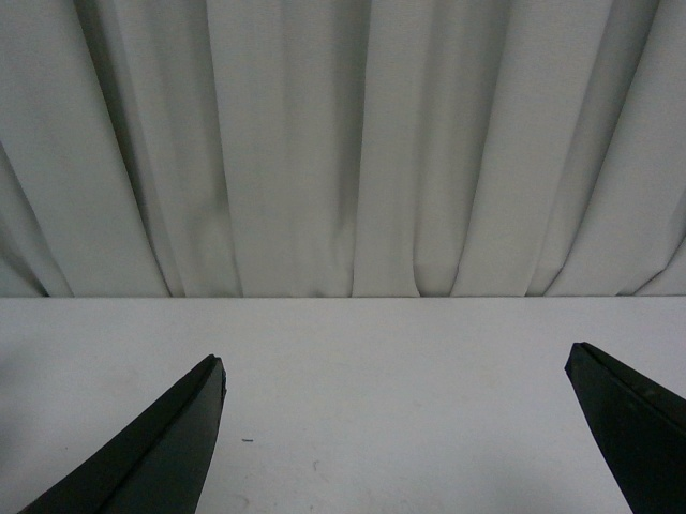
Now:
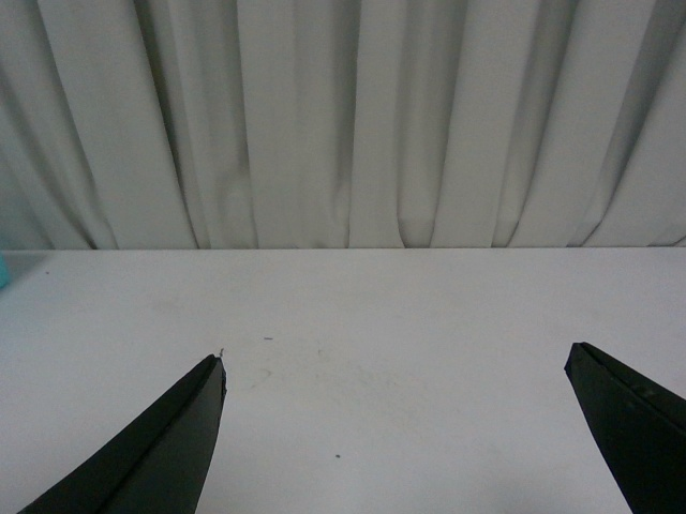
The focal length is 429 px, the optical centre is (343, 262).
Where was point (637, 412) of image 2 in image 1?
on the gripper
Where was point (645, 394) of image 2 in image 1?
on the gripper
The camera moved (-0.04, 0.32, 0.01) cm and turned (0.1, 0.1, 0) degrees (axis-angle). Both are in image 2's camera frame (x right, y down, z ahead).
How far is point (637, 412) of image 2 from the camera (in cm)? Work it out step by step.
Same point in image 1: it moves with the camera, so can't triangulate
Depth ≈ 7.7 cm
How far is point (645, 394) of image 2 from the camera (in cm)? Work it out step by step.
Same point in image 1: it moves with the camera, so can't triangulate
Depth ≈ 7.7 cm
